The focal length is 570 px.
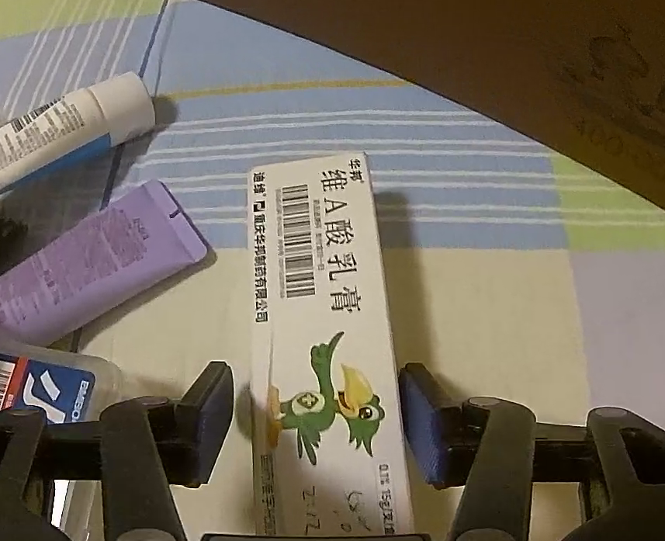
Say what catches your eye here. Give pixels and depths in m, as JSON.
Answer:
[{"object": "purple tube", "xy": [91, 266], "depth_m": 0.186}, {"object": "green bird", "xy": [313, 410], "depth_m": 0.125}, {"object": "large brown open box", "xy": [511, 10], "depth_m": 0.158}]

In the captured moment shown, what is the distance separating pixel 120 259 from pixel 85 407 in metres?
0.060

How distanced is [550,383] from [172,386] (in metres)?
0.118

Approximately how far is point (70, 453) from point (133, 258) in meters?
0.114

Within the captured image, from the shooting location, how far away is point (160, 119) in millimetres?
232

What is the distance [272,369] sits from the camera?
5.12 inches

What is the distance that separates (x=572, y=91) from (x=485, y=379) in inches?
3.78

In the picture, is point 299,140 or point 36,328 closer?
point 36,328

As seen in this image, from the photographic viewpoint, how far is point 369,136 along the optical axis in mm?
215

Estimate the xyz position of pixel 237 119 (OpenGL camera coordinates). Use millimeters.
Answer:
(-38, 61, -226)

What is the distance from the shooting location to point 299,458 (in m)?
0.120

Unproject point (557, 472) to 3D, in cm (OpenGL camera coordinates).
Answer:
(3.7, -3.4, -8.7)

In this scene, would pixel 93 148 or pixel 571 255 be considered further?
pixel 93 148

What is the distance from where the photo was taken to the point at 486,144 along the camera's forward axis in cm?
20.6

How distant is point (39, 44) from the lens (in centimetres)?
27.1

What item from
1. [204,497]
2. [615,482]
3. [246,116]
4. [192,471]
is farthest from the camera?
[246,116]

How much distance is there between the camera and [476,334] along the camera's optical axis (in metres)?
0.175

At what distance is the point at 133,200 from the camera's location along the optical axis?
0.679ft
